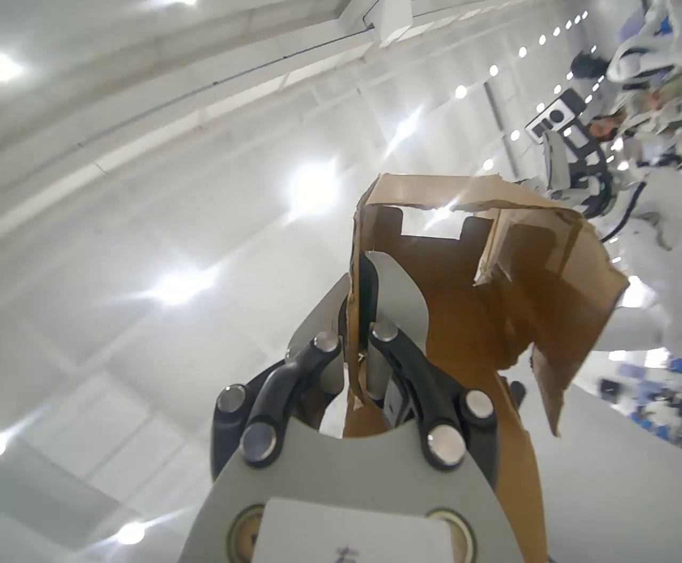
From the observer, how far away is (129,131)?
2.975m

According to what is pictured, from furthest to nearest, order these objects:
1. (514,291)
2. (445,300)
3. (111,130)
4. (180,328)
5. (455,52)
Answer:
(455,52)
(180,328)
(111,130)
(445,300)
(514,291)

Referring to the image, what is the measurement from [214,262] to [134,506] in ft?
14.014

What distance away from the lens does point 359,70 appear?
4096mm

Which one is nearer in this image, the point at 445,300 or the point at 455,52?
the point at 445,300

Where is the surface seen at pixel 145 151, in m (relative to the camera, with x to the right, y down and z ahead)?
(-2.799, -1.551, 3.237)

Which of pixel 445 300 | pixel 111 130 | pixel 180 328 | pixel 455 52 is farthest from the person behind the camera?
pixel 455 52

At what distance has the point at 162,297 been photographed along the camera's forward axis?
3.560 m

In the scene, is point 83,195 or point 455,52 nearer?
point 83,195

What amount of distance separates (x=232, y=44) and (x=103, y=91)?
71.87 inches

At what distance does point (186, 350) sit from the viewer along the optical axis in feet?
12.164

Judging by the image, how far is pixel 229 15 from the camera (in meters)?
3.143

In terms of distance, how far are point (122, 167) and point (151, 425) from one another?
12.472 ft

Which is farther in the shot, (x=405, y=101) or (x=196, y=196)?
(x=405, y=101)

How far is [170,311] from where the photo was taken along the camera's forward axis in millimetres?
3613

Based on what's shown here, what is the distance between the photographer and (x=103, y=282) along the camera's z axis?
3286 millimetres

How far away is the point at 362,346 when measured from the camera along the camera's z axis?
0.348ft

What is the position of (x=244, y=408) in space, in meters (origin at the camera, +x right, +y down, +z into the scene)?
(-0.030, 0.039, 0.068)

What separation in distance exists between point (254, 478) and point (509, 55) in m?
7.005

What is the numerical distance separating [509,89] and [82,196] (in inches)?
284.24

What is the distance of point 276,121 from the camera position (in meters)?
3.794

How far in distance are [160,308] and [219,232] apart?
55.75 inches

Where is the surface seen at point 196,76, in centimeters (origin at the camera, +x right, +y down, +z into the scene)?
(-215.1, -260.3, 329.4)
